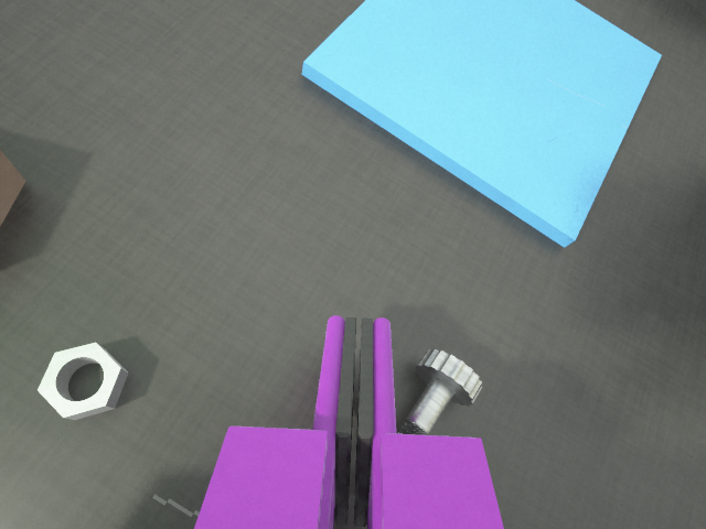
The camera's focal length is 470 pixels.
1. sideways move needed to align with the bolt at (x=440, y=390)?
1.8cm to the right
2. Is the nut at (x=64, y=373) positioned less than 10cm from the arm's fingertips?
Yep
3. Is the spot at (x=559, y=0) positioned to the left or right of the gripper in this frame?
Right
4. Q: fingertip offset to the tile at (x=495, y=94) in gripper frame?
4.0cm to the right, 4.1cm up, 7.6cm forward
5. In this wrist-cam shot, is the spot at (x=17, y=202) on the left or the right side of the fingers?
Left
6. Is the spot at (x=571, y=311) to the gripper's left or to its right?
Right
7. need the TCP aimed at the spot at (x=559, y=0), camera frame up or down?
Up
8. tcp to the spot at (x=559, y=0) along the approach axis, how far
11.7cm
